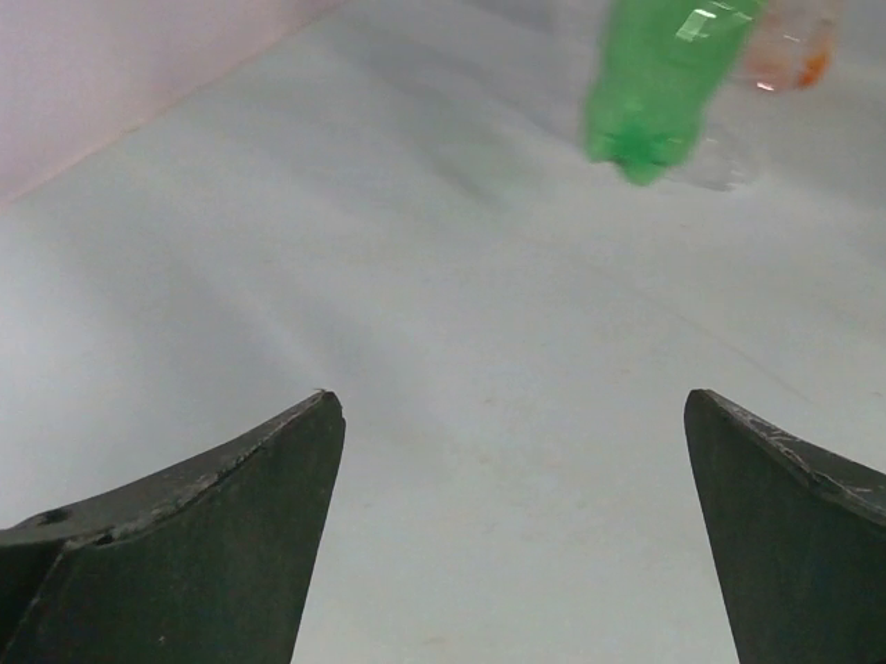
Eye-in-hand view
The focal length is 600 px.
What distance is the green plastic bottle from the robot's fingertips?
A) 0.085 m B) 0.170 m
B) 0.170 m

